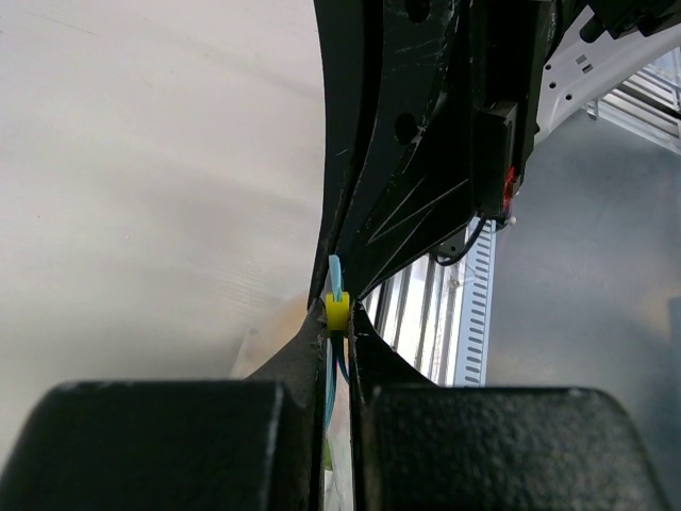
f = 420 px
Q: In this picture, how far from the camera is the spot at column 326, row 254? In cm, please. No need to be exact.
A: 15 cm
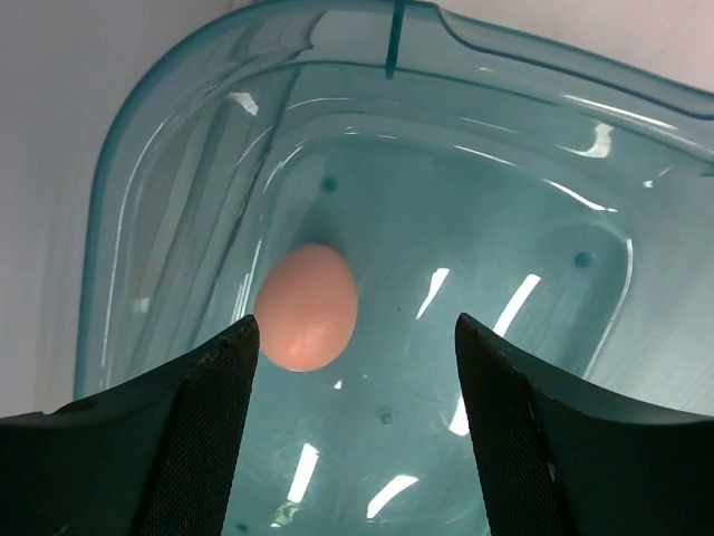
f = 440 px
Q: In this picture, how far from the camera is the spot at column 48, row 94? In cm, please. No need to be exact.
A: 20 cm
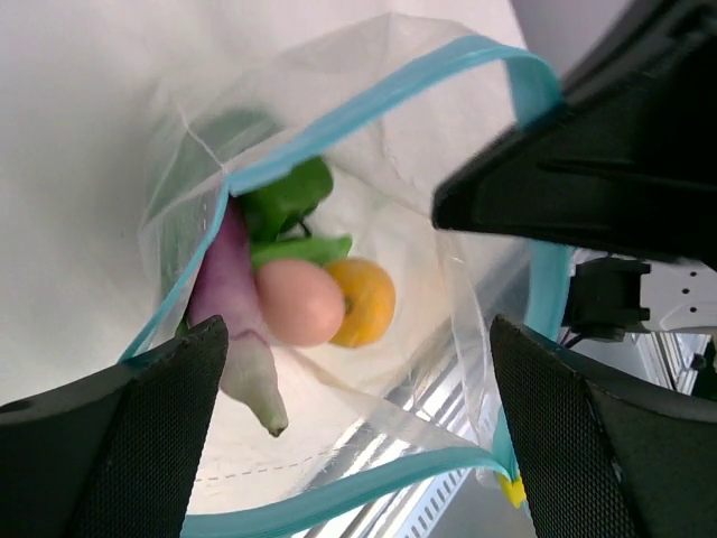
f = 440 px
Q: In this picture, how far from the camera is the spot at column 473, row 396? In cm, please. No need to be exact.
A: 50 cm
